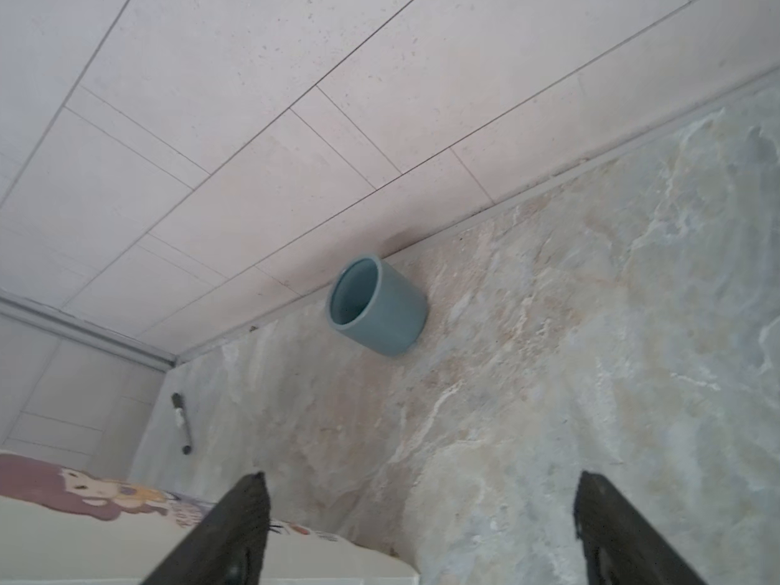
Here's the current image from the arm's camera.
<question>Camera-to-grey-blue cup at (376, 307) range? (Unit: inches)</question>
<answer>Roughly 15.4 in.</answer>
<question>Gripper needs to go left or right to reach the grey-blue cup at (376, 307)?</question>
<answer>Left.</answer>
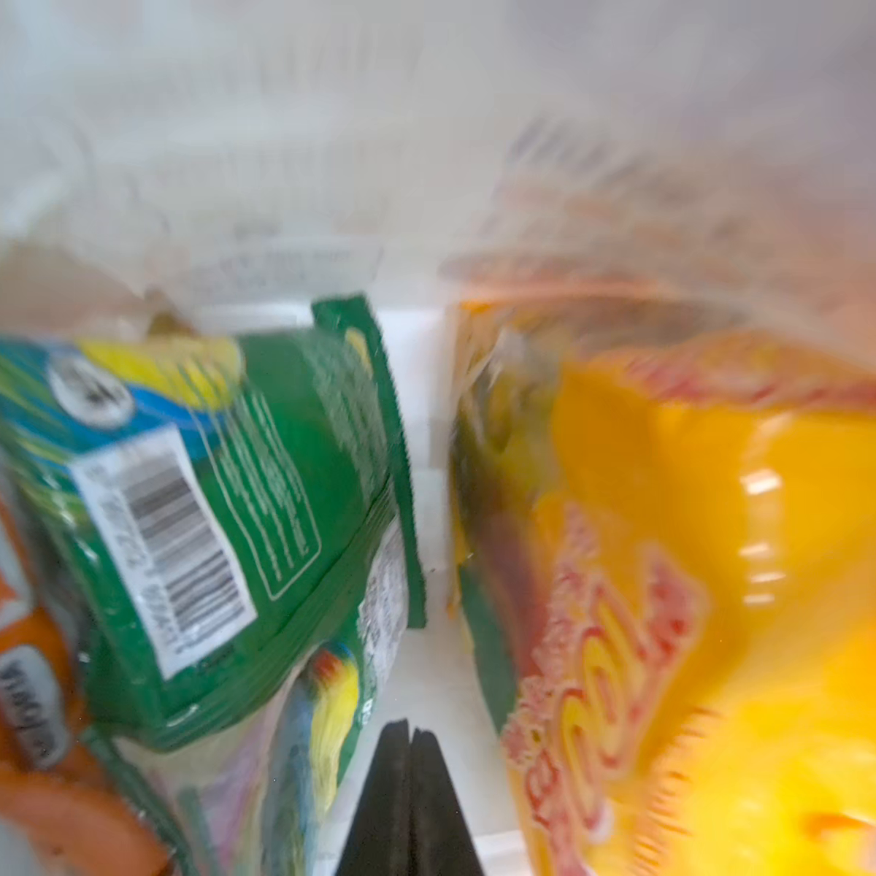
<question>Camera-to-green packet at (255, 515) range? (Unit: inches)</question>
<answer>Roughly 3.6 in.</answer>
<question>Gripper needs to go left or right to reach the green packet at (255, 515)?</question>
<answer>Left.</answer>
